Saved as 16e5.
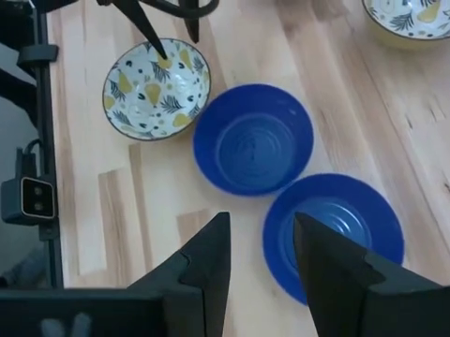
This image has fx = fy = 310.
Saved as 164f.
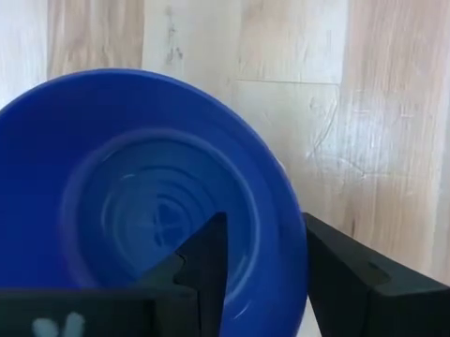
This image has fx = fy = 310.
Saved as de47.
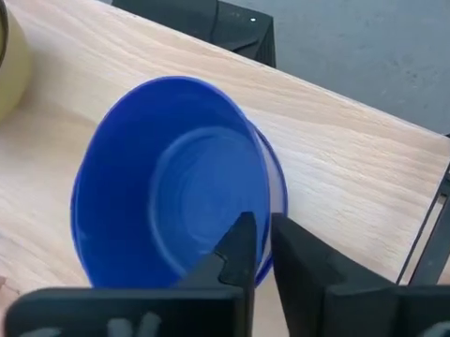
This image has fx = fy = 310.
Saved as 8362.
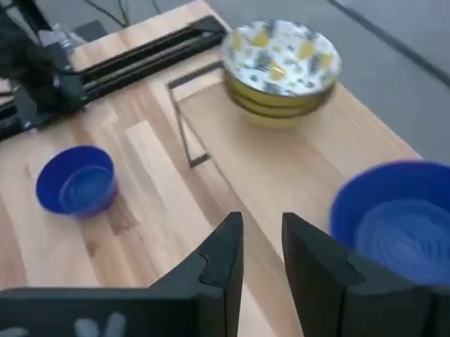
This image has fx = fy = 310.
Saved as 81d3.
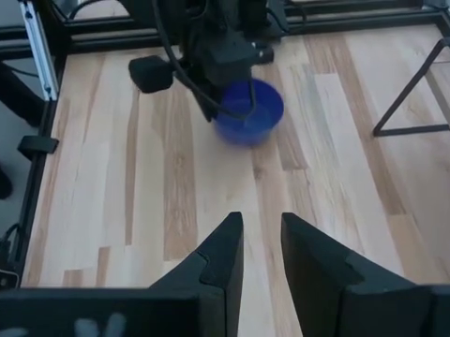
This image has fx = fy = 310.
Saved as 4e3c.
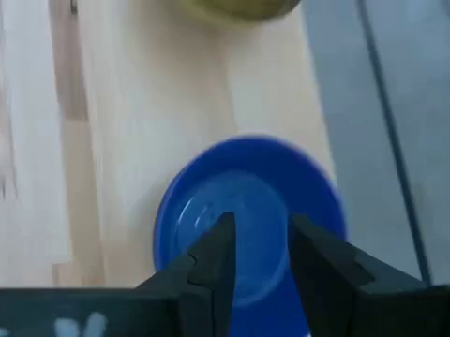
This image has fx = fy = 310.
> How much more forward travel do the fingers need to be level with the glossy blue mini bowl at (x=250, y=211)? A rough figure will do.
~9 cm
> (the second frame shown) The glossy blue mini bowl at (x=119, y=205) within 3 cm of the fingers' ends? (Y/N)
N
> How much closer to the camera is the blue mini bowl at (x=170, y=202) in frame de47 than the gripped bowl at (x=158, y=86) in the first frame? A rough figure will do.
21 cm
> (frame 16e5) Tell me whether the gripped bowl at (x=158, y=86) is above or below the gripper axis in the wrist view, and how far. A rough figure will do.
up 2 cm
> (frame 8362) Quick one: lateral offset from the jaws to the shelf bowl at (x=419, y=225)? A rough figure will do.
right 15 cm
